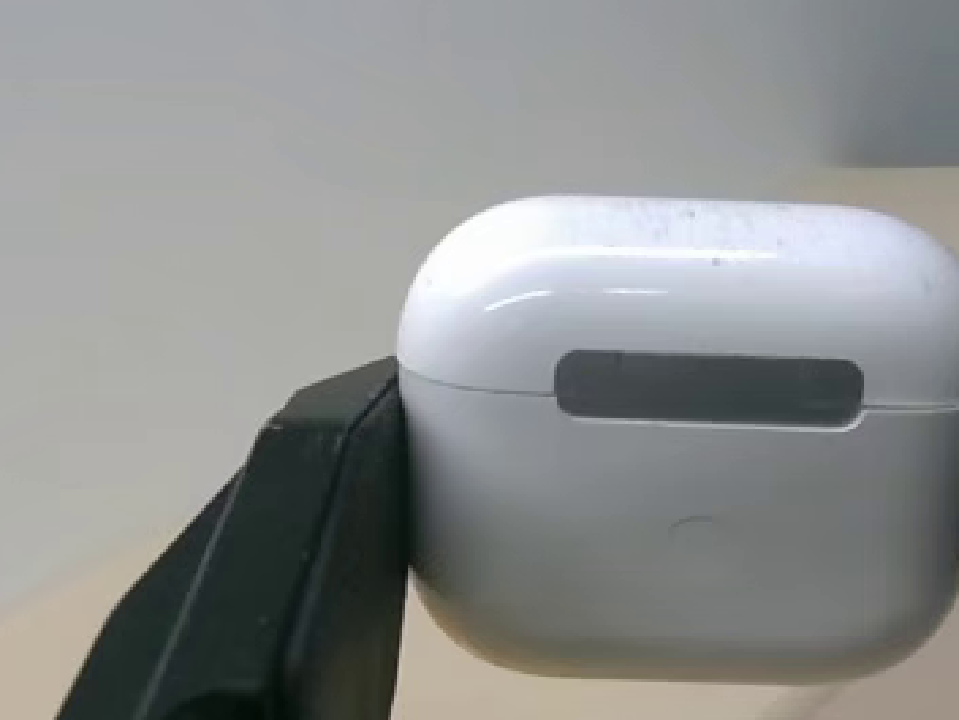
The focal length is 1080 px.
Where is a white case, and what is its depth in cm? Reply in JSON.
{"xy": [696, 438], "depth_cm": 8.4}
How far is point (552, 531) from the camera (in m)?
0.09
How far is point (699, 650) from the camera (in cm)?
9.1
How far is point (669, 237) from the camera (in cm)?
8.6
